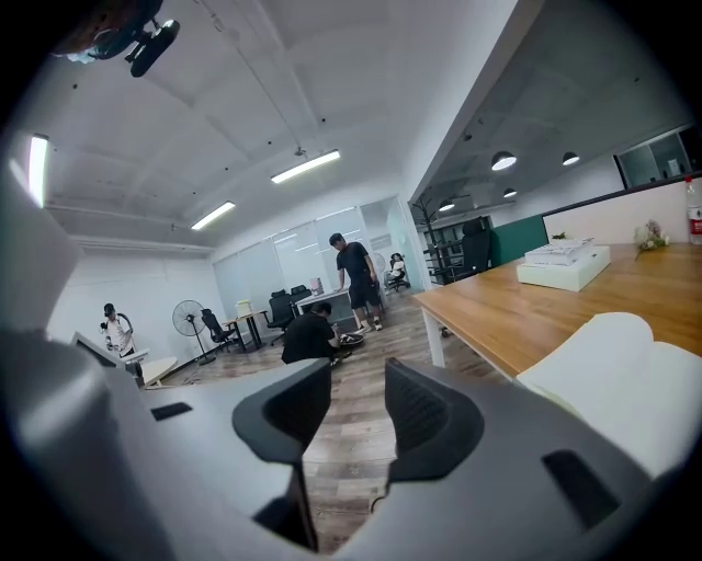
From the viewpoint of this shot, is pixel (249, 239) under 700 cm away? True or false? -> true
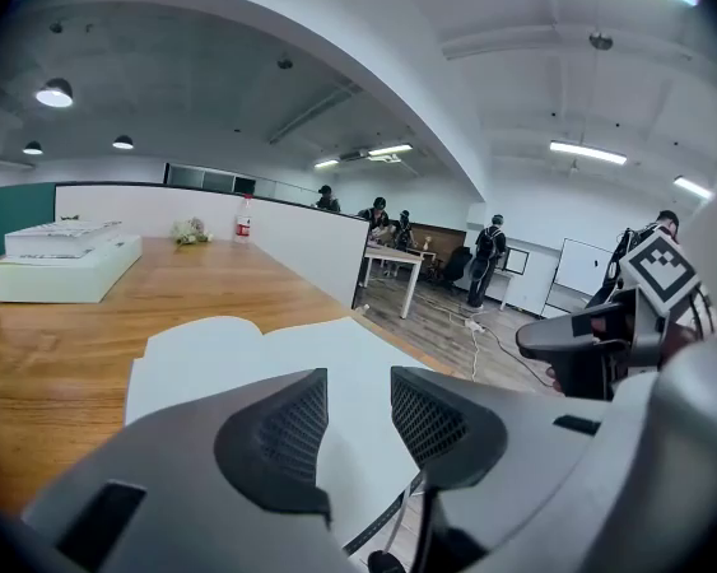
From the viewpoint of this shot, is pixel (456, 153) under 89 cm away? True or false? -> false
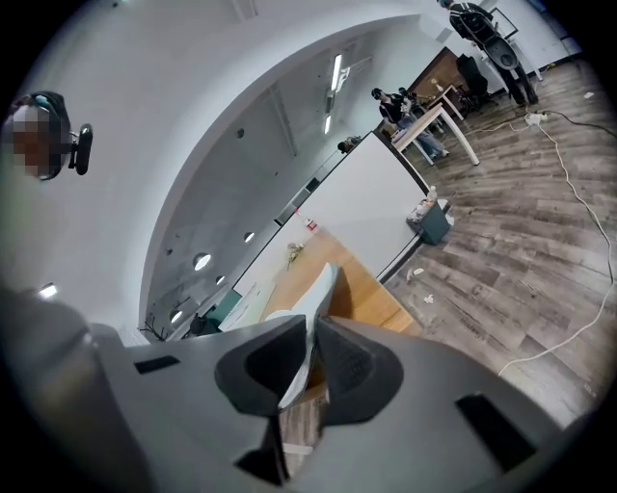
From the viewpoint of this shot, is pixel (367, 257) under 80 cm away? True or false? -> false
